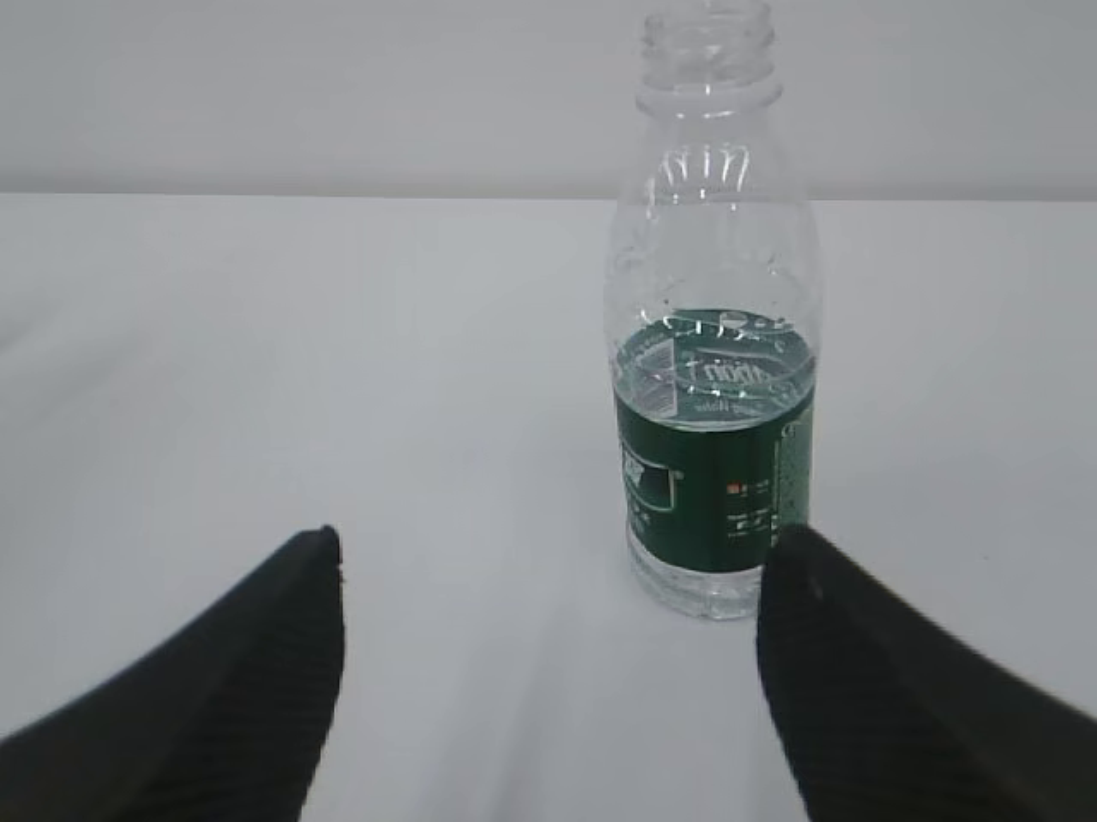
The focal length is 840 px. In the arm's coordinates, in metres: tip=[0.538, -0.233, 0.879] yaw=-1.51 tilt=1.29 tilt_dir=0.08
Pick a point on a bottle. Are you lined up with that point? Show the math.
Bottle: at (713, 283)
Spot straight below the gripper: below the image
Error right in the image ≈ 0.043 m
Error up in the image ≈ 0.097 m
Image right, in the arm's axes = (cos(yaw), sin(yaw)) = (cos(-1.51), sin(-1.51)) = (0.061, -0.998)
Image up, in the arm's axes = (-sin(yaw), cos(yaw)) = (0.998, 0.061)
Move = error right × image right + error up × image up = 0.043 × (0.061, -0.998) + 0.097 × (0.998, 0.061) = (0.099, -0.037) m
New position = tip + move = (0.538, -0.233) + (0.099, -0.037) = (0.637, -0.270) m
Length of the move = √(0.099² + (-0.037)²) = 0.106 m
Lined up (within 0.02 m)? 0.106 ≥ 0.02, so no
